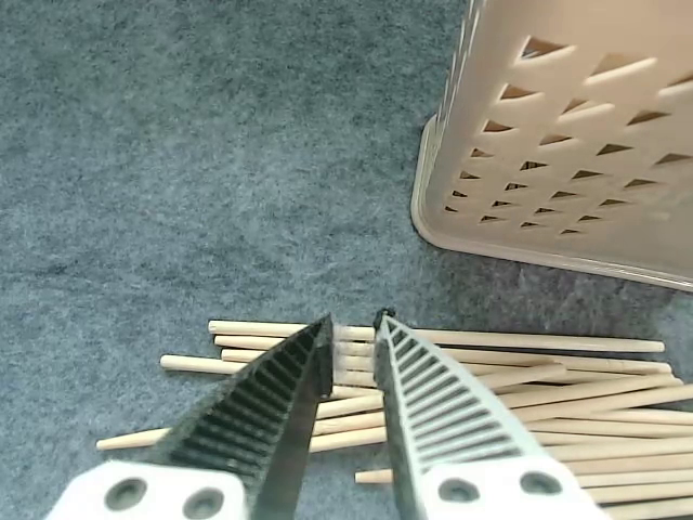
i need the depth for the point at (17, 158)
A rough figure will do.
~24 cm
what is distance of the point at (498, 130) to the camera
A rough figure will do.
~14 cm
Compute the norm of the vector from the point at (498, 130) to the point at (291, 160). A rough figure will do.
~12 cm
